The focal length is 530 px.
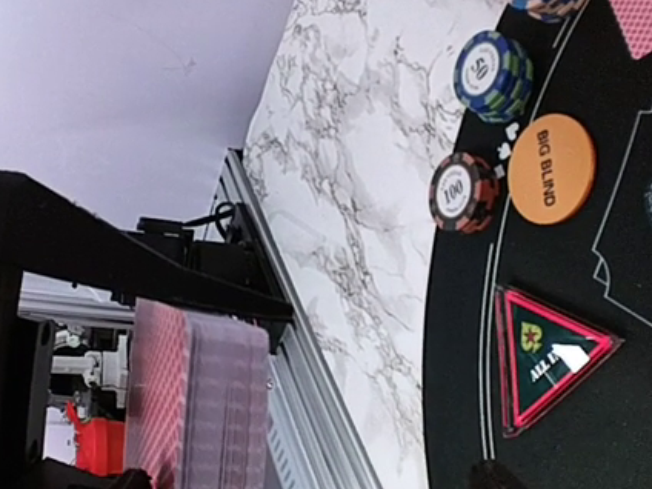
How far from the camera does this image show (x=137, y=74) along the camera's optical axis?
60.5 centimetres

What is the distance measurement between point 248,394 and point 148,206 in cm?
70.5

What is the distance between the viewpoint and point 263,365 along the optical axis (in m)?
0.091

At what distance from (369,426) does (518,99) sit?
217 mm

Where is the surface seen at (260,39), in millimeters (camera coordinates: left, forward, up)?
(79, 614, 251)

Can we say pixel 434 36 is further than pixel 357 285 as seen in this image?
No

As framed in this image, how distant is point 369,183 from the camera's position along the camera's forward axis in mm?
366

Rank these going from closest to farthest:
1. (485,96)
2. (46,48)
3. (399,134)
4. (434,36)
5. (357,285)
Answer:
(485,96) → (434,36) → (399,134) → (357,285) → (46,48)

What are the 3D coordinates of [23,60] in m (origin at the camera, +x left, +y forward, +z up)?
(0.367, 0.547, 0.222)

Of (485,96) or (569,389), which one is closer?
(569,389)

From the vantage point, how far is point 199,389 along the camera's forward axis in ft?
0.275

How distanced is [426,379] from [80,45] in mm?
541

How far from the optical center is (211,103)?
660mm

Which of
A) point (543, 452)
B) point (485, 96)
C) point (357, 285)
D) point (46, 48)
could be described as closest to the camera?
point (543, 452)

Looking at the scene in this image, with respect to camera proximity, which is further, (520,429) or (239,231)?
(239,231)

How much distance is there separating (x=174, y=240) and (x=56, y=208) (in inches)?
15.19

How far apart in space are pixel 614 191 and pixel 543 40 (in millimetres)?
85

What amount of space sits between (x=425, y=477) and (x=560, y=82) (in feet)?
0.706

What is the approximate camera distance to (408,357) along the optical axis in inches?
11.91

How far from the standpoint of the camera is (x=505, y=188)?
246 millimetres

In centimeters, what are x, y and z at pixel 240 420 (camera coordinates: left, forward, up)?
(1.5, 8.8, -3.0)

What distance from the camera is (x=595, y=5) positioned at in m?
0.199

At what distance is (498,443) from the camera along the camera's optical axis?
227mm
